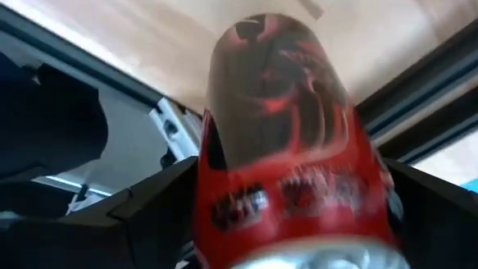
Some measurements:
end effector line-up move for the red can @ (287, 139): left 0.2 inches and up 1.0 inches
